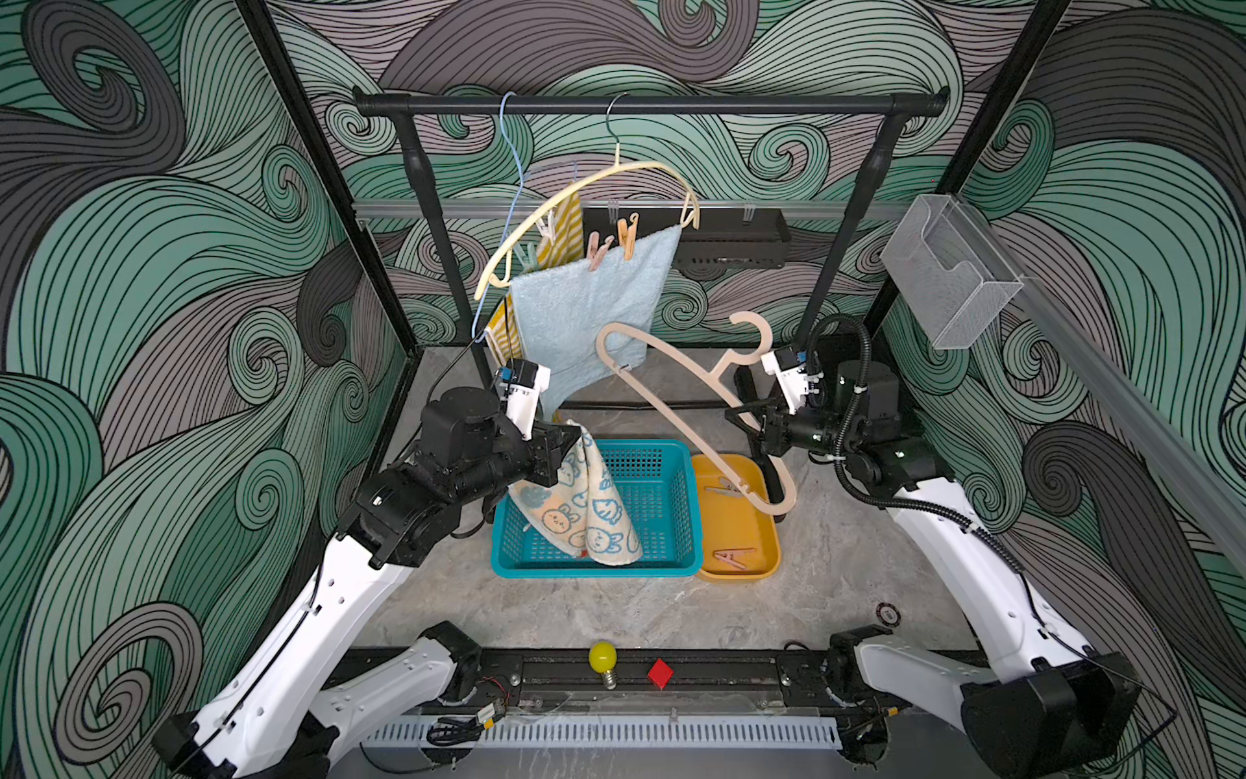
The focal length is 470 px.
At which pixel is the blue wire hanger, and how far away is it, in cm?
(500, 248), 55.3 cm
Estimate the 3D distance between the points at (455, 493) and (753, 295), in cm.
92.9
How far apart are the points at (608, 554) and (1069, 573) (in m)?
0.69
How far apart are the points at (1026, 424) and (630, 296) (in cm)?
69.0
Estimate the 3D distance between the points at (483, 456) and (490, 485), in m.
0.04
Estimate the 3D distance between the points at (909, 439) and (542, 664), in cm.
64.8
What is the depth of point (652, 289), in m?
0.79
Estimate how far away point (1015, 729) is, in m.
0.39
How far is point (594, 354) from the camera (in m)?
0.84
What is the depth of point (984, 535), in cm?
46.0
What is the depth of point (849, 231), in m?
0.65
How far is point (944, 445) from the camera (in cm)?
97.2
